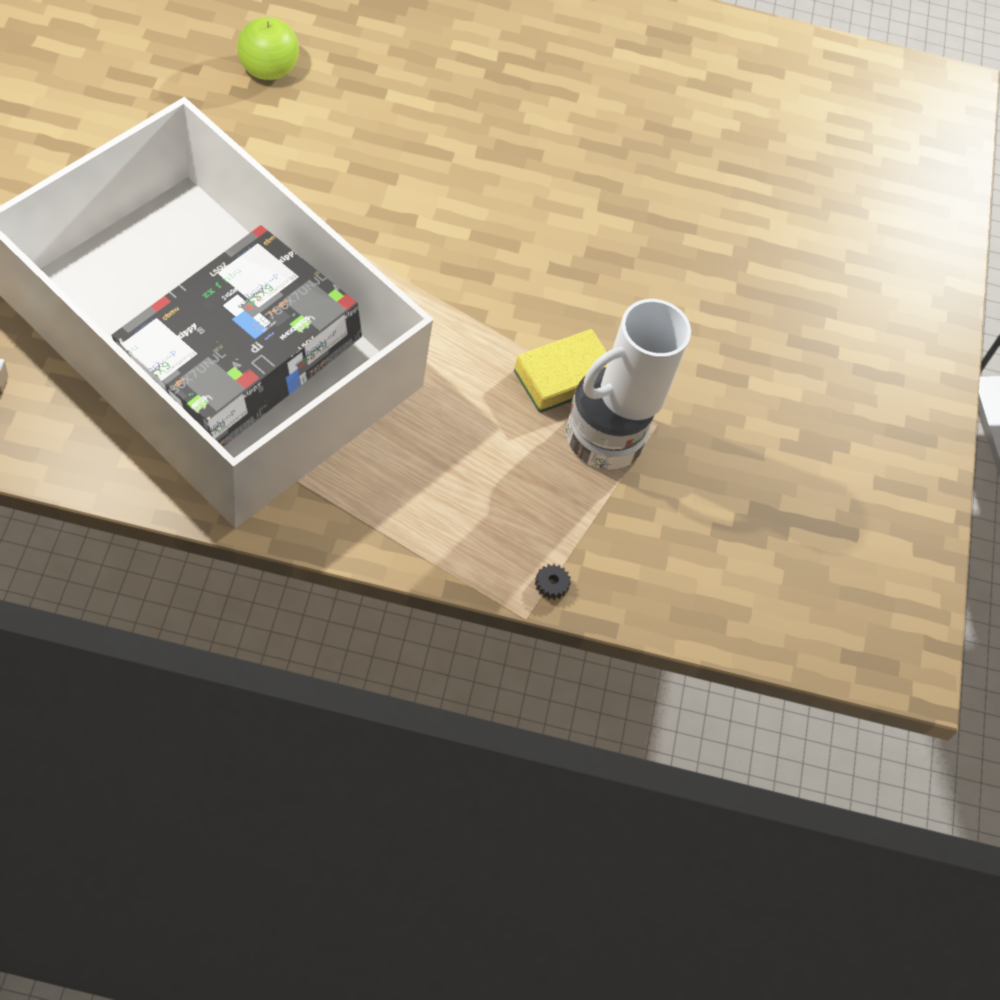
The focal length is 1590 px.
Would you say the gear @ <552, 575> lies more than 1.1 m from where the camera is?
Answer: Yes
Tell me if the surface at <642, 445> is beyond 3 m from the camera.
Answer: No
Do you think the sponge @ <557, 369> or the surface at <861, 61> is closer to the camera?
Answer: sponge @ <557, 369>
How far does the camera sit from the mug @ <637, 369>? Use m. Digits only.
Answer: 1.55
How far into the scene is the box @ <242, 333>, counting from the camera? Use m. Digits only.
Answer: 1.59
